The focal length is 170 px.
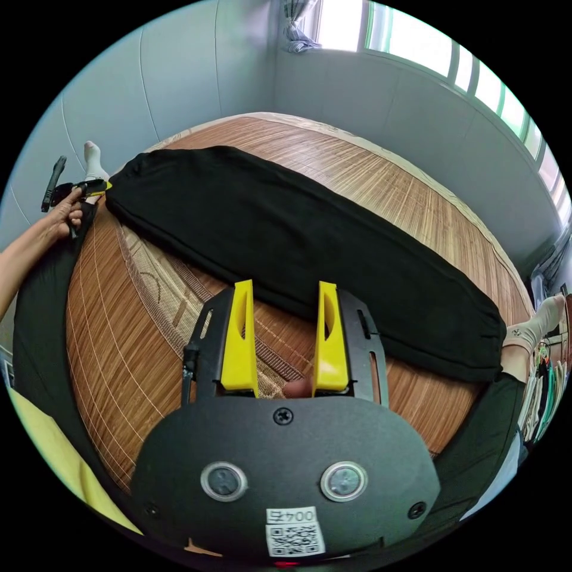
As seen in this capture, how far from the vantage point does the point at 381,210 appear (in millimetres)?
266

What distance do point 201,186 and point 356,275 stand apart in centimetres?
29.8

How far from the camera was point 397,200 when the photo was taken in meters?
0.291

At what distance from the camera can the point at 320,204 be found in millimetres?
242

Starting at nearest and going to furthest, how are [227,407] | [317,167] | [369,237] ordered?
[227,407], [369,237], [317,167]

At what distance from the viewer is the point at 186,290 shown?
0.179 meters

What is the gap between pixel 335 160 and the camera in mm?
345

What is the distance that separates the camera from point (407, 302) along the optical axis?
0.590 feet

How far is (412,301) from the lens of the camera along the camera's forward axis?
181mm

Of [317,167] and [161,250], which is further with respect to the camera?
[317,167]

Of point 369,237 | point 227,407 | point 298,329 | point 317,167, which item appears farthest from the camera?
point 317,167

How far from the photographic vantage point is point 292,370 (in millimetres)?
151

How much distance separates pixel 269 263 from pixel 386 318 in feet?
0.497

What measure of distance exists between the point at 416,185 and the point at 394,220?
28.3 cm

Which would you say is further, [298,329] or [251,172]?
[251,172]

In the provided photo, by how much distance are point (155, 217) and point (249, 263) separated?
199mm

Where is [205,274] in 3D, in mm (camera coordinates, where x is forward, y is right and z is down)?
(189, -95, -16)

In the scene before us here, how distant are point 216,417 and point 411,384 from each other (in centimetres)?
21.5

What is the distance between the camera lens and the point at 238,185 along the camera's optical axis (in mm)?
250

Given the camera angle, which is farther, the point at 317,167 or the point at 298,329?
the point at 317,167

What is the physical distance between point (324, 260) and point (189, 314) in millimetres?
169

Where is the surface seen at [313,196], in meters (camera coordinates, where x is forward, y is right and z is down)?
(0.250, 0.049, -0.151)

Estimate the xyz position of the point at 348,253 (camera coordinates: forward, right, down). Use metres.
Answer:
(0.203, 0.084, -0.044)
